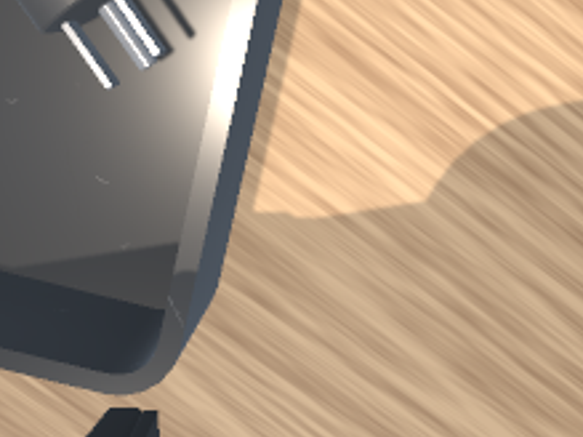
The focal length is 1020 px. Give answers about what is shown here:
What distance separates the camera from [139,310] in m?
0.259

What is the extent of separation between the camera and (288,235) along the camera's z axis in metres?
0.257

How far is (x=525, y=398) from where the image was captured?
0.261 metres

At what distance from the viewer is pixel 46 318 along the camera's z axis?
0.242 m

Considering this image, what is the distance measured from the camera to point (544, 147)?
0.245m

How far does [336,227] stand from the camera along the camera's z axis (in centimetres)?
25.5
